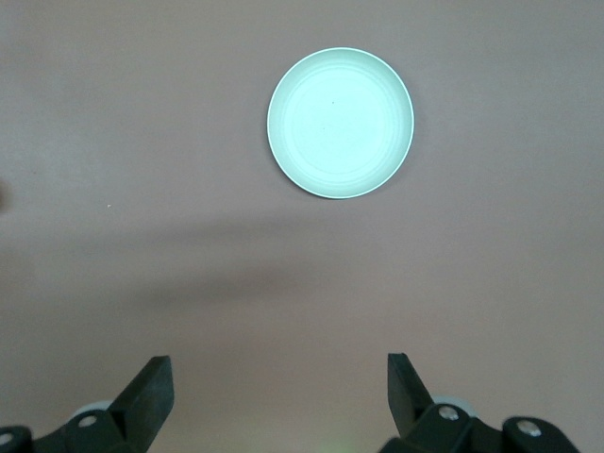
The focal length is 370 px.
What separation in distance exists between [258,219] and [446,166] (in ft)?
1.044

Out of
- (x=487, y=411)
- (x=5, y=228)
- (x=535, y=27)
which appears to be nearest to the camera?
(x=535, y=27)

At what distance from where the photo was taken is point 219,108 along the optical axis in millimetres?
574

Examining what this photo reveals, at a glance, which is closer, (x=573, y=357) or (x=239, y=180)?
(x=239, y=180)

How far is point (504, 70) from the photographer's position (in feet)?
1.851

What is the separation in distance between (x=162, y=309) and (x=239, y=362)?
6.42 inches

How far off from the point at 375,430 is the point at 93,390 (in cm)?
51.5

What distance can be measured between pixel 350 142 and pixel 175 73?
0.294 meters

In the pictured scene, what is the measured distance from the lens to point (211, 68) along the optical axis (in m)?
0.564

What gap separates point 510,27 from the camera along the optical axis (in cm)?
55.4

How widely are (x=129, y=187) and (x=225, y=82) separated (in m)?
0.229

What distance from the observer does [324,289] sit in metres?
0.622

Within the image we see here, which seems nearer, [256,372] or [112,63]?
[112,63]

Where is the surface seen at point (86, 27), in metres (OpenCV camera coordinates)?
(-0.334, -0.307, 0.554)

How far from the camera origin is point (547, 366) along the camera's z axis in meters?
0.645

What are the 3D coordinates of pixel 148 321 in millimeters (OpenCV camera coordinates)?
(-270, 162, 631)

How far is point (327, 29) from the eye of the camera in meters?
0.555

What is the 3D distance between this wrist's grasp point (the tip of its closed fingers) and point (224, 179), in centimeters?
46.6

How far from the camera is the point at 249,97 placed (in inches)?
22.49

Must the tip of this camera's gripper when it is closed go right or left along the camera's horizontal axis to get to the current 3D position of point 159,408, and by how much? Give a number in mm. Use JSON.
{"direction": "left", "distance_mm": 44}

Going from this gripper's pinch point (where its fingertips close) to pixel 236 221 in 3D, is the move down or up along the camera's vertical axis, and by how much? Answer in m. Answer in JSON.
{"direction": "up", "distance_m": 0.071}

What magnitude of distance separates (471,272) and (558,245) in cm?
15.1

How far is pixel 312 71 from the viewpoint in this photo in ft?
1.825

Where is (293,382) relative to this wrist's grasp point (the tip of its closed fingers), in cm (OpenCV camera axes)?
(-0.9, 21.6, 48.6)

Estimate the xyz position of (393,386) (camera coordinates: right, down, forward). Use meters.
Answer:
(0.034, 0.061, 0.141)

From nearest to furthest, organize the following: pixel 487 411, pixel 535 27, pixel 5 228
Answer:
pixel 535 27 → pixel 5 228 → pixel 487 411

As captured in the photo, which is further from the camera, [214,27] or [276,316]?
[276,316]
